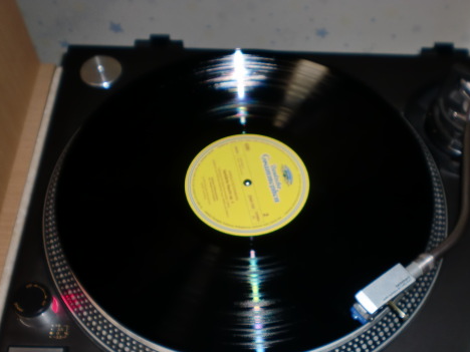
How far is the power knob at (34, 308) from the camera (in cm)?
48.0
